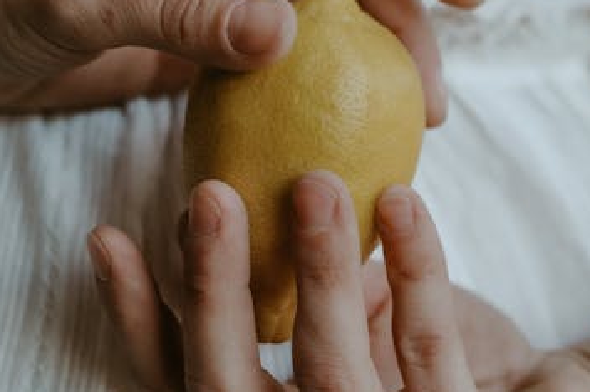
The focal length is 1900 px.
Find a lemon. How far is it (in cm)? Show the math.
Location: (307, 131)
Endpoints: (260, 339), (364, 10)
Apparent span = √((364 - 260)² + (339 - 10)²) = 345 px
Real span ≈ 8.2 cm
Depth = focal length · real span / apparent span = 1900 · 8.2 / 345 = 45.2 cm
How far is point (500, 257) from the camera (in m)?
0.549
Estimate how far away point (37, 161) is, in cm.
51.2
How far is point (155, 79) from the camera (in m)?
0.537
